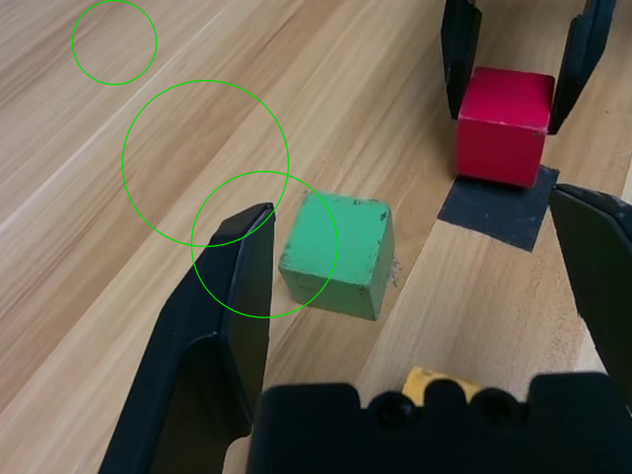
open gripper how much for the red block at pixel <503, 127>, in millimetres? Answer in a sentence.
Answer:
The true width of the red block at pixel <503, 127> is 41 millimetres.
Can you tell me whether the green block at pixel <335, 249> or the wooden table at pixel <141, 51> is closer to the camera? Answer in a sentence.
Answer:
When the green block at pixel <335, 249> and the wooden table at pixel <141, 51> are compared by distance to the camera, the closer is the green block.
